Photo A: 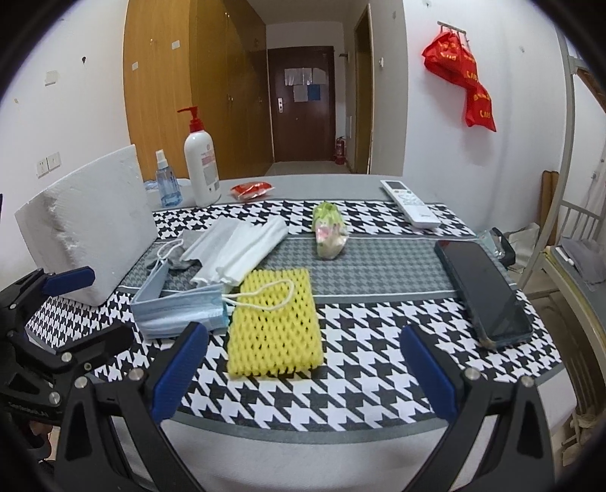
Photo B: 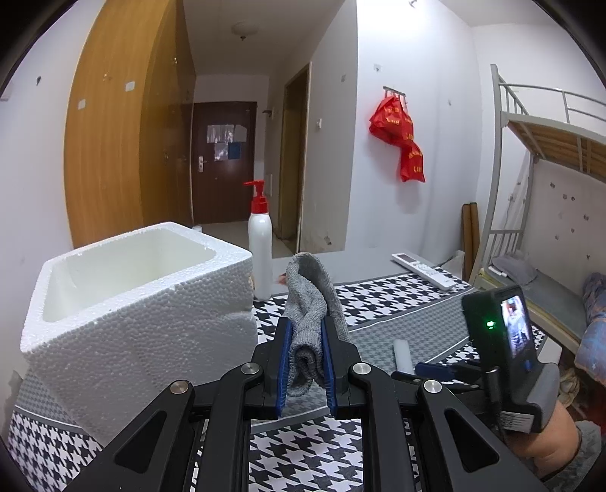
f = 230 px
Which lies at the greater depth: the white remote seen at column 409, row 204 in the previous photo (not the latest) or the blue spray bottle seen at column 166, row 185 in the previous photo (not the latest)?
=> the blue spray bottle
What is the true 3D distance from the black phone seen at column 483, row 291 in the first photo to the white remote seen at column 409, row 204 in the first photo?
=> 0.198 m
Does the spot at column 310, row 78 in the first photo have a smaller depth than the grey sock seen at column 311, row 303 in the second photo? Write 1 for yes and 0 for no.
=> 0
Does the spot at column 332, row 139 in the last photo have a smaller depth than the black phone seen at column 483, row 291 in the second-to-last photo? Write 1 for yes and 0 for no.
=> 0
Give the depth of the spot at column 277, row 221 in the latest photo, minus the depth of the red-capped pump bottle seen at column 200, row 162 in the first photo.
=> 2.686 m
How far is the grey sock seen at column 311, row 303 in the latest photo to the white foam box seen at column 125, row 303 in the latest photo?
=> 0.103 m
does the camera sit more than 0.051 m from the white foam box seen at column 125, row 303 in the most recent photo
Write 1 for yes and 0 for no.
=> 1
